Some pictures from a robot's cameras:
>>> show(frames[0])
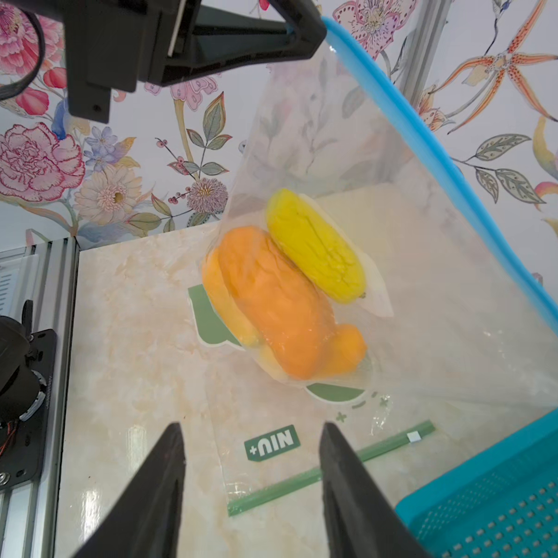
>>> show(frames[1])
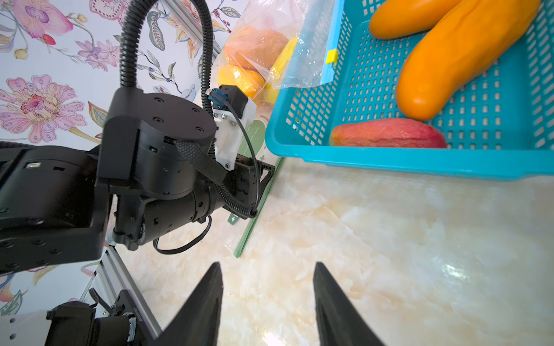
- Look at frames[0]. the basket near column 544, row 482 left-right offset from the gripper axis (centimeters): right 32.0
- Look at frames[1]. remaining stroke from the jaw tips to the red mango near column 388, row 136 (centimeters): 14.0
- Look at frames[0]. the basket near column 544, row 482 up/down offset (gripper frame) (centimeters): down 26.8
